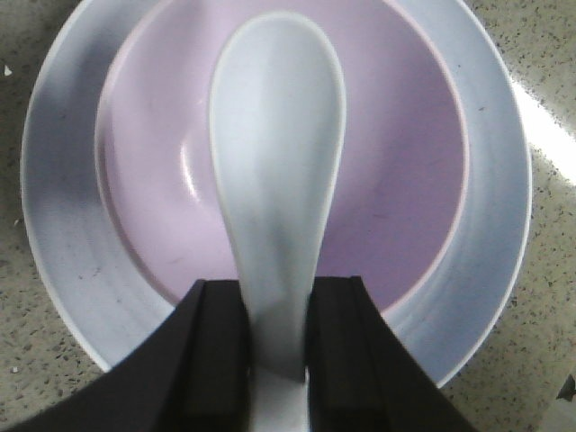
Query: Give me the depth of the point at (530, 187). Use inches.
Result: 8.7 in
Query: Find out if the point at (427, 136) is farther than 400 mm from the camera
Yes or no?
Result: No
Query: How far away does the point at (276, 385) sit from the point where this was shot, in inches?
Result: 4.0 in
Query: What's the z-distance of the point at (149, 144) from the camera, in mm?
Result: 178 mm
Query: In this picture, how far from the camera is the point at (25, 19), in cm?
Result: 20.0 cm
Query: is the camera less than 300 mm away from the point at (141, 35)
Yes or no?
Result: Yes
